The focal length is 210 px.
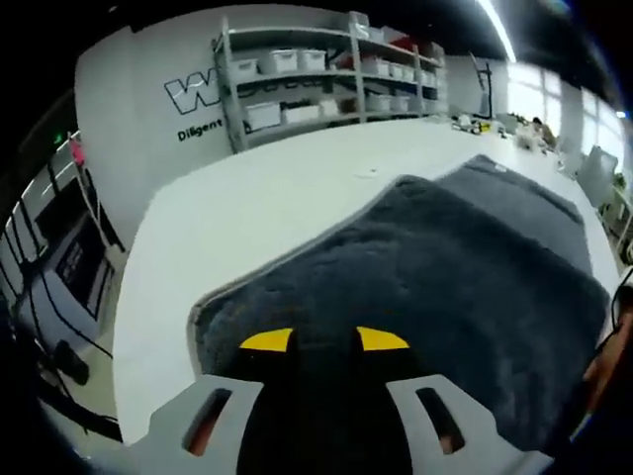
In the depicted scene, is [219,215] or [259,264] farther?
[219,215]

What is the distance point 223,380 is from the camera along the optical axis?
6.6 centimetres

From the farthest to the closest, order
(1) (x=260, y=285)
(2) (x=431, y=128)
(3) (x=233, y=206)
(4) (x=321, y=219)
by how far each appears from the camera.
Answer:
(2) (x=431, y=128) > (3) (x=233, y=206) > (4) (x=321, y=219) > (1) (x=260, y=285)

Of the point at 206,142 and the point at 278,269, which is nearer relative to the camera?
the point at 278,269

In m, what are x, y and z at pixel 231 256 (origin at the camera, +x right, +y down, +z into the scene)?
(-0.104, 0.023, 0.233)

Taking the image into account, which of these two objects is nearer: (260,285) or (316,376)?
(316,376)

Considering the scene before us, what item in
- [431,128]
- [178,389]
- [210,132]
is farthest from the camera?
[210,132]

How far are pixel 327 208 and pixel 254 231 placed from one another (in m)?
0.107

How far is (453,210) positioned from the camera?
238 millimetres

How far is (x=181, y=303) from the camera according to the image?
0.583 feet

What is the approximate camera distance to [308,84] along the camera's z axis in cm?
267.3

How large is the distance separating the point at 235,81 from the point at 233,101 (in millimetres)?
367

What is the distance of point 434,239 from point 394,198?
3.98 inches

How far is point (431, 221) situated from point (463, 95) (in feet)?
19.357

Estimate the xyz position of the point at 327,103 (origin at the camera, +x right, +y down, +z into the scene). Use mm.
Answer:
(110, -1895, 2546)

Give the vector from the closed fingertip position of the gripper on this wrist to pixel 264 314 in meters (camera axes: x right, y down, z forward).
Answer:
(-0.041, 0.010, 0.028)

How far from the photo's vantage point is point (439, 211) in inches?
9.52

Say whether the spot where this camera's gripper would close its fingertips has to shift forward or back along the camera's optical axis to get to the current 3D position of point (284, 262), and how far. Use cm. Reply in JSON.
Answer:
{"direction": "forward", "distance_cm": 8.2}

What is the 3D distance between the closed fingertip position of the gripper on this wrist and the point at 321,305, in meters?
0.032

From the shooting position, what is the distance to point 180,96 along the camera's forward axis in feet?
5.544

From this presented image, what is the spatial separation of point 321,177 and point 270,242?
0.211 metres

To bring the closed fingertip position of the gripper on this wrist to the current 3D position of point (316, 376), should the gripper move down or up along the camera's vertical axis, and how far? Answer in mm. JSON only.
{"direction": "down", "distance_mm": 37}

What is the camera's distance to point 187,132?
6.522ft

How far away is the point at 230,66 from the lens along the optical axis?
4.704 ft

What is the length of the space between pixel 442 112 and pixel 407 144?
16.074 ft

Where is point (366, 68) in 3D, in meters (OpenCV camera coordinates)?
(0.729, -2.644, 2.455)

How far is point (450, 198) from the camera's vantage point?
260 mm
